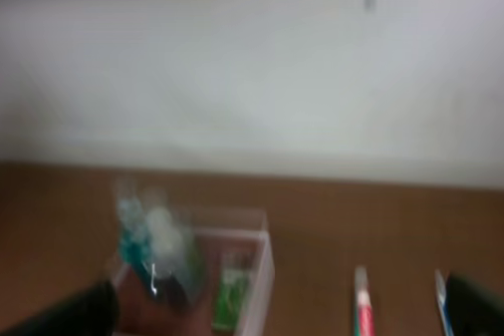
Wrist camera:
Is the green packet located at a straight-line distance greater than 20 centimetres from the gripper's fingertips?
yes
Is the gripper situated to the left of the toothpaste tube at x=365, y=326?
yes
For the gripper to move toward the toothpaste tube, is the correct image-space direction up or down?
down
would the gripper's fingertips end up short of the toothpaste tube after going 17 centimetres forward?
yes
